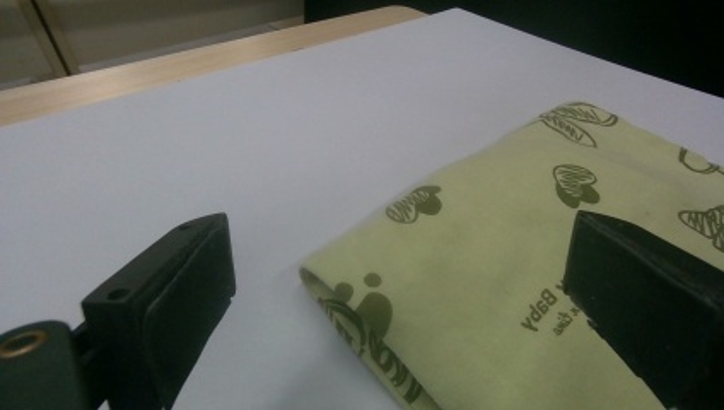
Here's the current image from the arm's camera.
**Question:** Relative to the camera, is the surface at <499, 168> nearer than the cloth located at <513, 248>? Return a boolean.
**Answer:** False

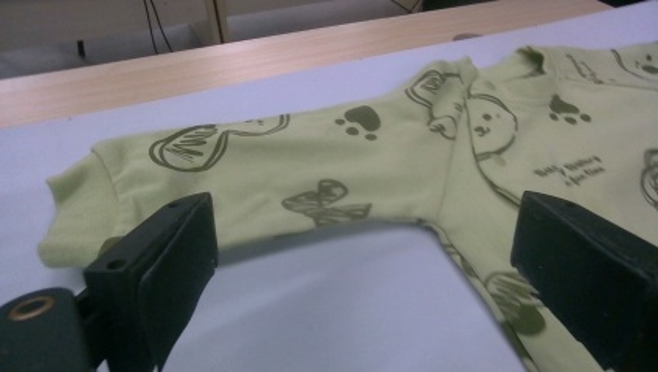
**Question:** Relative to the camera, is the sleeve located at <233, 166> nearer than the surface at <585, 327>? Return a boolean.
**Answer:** False

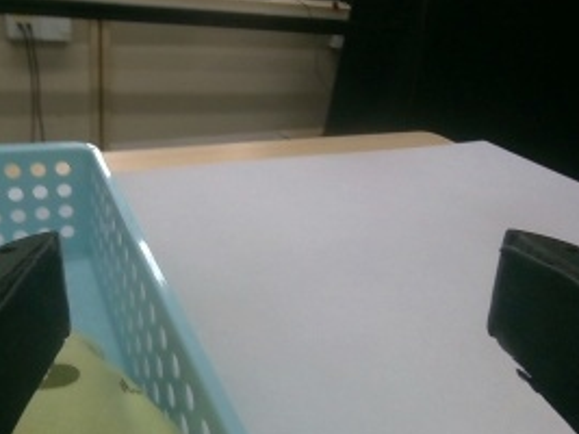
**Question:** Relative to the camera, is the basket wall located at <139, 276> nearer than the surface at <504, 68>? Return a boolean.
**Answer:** True

